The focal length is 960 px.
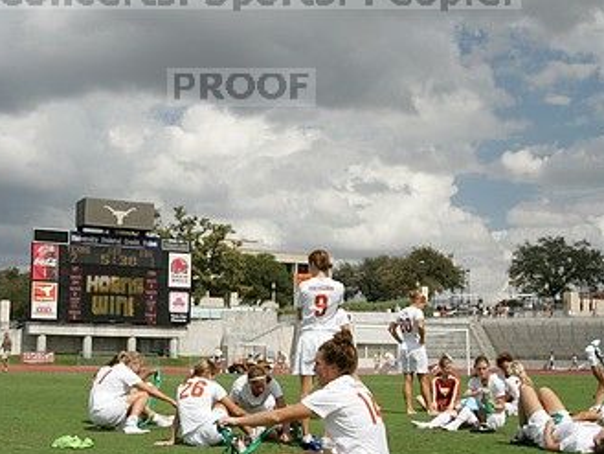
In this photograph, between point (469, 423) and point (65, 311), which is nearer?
point (469, 423)

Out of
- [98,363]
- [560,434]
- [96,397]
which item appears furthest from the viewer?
[98,363]

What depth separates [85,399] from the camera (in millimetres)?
20473

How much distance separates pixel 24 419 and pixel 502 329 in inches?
2284

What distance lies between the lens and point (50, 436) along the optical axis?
1223cm

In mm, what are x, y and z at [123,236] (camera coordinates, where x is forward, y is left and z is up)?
(57706, 10789, -573)

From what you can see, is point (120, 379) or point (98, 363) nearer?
point (120, 379)

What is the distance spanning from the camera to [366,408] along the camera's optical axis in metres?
7.15

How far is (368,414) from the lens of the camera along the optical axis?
715 cm

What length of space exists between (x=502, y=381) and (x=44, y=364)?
117 feet

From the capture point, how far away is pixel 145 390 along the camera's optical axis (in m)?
13.3

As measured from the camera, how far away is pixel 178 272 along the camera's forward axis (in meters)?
54.0

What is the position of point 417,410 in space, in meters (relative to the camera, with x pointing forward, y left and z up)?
(17.85, -2.12, -3.39)

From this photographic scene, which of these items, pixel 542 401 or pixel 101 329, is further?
pixel 101 329

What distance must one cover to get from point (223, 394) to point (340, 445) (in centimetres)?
464

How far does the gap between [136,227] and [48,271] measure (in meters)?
8.32

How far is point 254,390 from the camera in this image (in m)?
11.8

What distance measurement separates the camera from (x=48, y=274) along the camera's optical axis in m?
51.0

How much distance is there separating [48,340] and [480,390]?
43755 mm

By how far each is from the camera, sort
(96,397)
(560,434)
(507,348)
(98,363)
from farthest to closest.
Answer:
(507,348)
(98,363)
(96,397)
(560,434)

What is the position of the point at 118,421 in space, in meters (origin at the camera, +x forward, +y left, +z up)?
(13.12, 2.54, -2.69)

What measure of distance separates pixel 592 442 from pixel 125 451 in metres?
5.10

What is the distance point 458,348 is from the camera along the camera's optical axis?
61.4 m
